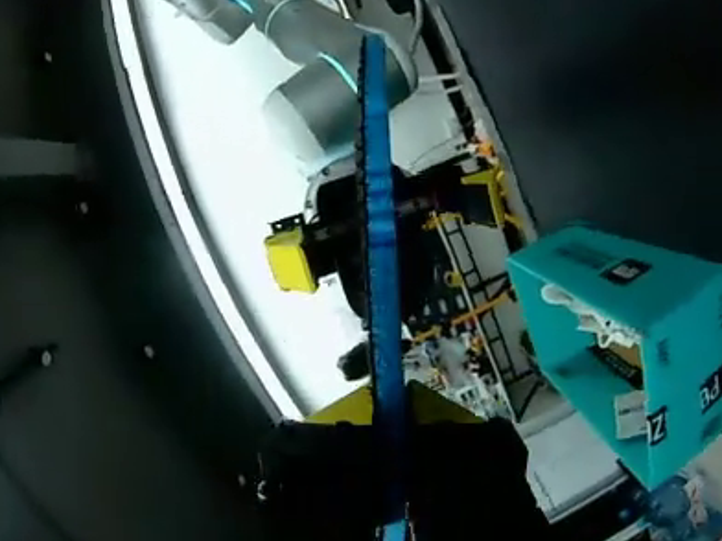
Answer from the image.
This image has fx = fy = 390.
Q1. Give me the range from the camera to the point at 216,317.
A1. Close to 10.0 ft.

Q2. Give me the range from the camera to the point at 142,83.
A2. Close to 8.6 ft.

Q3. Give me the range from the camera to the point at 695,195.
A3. Close to 1.0 ft.

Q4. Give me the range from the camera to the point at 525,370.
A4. Close to 11.8 ft.

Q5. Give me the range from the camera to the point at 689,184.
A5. Close to 1.0 ft.

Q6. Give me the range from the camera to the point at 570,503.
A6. Close to 7.1 ft.

